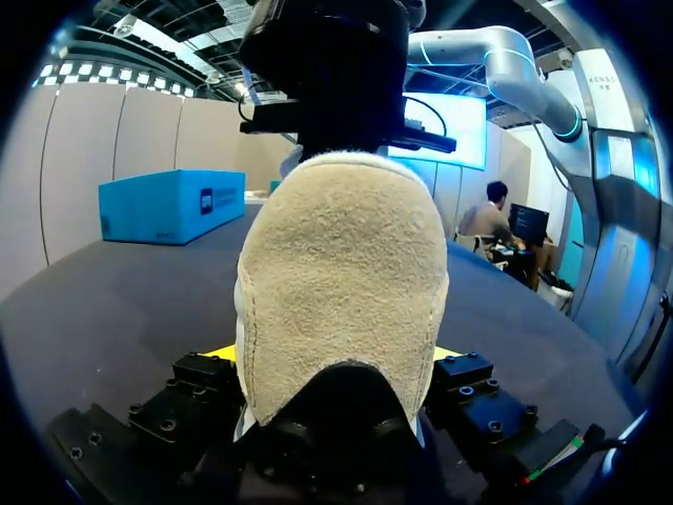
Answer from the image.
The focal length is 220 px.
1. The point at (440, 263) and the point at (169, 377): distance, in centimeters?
16.8cm
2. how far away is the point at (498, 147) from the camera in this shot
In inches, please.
69.3in
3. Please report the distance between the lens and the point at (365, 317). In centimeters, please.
6.7cm
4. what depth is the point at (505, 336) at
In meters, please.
0.173m
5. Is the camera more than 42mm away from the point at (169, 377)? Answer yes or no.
Yes
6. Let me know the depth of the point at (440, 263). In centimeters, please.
7.3cm
